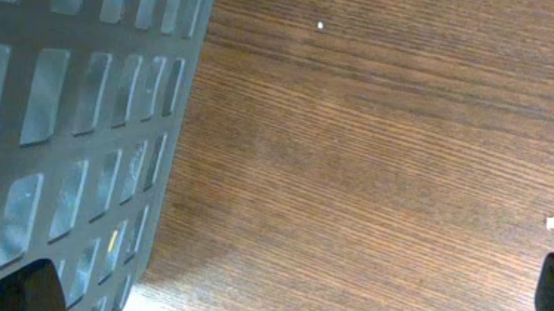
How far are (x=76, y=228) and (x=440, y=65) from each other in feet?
0.599

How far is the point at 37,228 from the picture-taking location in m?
0.155

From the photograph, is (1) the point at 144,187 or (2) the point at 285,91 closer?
(1) the point at 144,187

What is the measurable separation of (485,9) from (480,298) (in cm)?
14.8

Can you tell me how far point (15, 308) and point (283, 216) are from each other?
194 millimetres

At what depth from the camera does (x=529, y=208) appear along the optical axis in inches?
9.33

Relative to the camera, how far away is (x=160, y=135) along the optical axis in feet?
0.791

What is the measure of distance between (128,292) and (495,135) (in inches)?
8.21

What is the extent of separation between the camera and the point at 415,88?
245 mm

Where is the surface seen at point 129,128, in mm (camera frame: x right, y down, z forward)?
(-60, -11, 199)

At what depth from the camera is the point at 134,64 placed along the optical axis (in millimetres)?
185

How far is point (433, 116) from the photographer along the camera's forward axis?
0.244 m

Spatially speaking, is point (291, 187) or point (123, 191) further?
point (291, 187)

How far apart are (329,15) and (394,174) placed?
92 millimetres

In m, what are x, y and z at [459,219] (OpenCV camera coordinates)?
(0.095, 0.033, 0.247)

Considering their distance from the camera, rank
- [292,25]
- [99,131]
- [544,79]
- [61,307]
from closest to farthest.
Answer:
1. [61,307]
2. [99,131]
3. [544,79]
4. [292,25]

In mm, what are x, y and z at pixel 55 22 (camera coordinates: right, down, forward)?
(-60, -36, 131)

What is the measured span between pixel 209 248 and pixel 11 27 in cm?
19.4

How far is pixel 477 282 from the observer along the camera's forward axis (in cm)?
24.9

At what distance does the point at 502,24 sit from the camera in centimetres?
22.9

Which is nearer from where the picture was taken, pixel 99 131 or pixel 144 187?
pixel 99 131

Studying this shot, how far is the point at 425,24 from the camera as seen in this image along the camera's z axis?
0.240 m

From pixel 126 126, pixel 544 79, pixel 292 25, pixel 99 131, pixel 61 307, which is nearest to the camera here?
pixel 61 307
